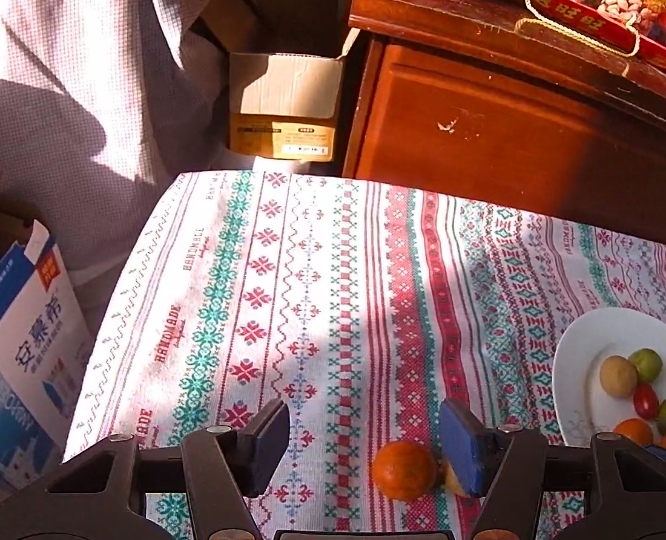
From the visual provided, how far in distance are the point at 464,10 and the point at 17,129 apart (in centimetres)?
43.6

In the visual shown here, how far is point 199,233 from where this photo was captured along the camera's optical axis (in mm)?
315

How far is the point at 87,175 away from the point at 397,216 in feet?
1.10

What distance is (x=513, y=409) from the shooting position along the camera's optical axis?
0.831 ft

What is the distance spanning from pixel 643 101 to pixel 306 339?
1.075 ft

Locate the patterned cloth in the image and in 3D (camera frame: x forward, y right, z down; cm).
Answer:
(304, 306), at (28.8, -1.8, 2.3)

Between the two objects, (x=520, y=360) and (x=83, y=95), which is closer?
(x=520, y=360)

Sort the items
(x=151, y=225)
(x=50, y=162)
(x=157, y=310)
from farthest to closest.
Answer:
1. (x=50, y=162)
2. (x=151, y=225)
3. (x=157, y=310)

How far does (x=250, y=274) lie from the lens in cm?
30.0

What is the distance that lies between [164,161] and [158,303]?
0.883 feet

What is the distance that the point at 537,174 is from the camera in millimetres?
372

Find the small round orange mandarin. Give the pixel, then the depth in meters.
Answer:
(404, 470), 0.197 meters

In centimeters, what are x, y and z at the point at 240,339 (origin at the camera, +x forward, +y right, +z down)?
(26.3, -5.5, 4.1)

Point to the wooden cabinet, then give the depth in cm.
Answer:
[546,137], 34.6 cm

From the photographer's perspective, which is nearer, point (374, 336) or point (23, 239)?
point (374, 336)

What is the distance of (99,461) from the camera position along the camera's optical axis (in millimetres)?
79

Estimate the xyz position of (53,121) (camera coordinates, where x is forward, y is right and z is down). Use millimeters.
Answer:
(384, -289, -157)

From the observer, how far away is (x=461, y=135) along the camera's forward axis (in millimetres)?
358

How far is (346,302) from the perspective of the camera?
296 millimetres

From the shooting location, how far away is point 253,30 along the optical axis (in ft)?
1.96
